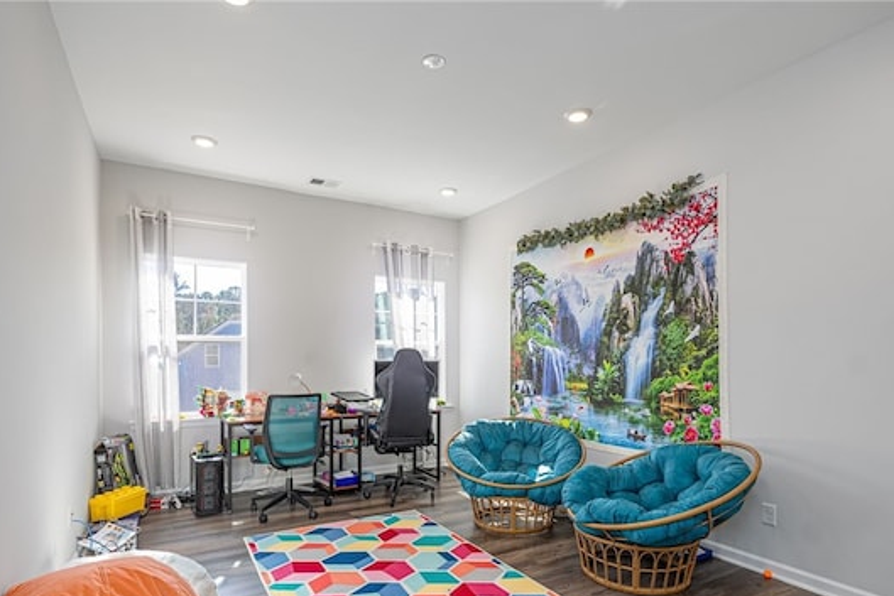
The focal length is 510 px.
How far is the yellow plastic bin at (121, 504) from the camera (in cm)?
353.5
